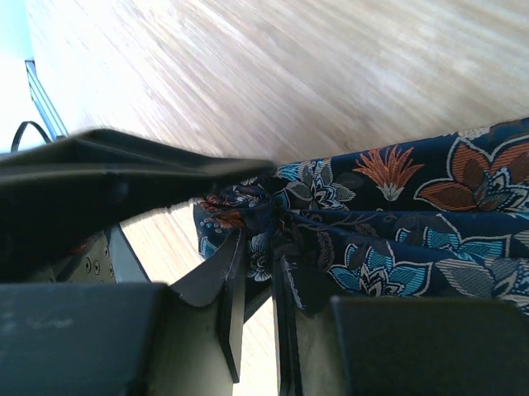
lateral correction for the navy floral fabric necktie at (421, 218) ... 49 mm to the right
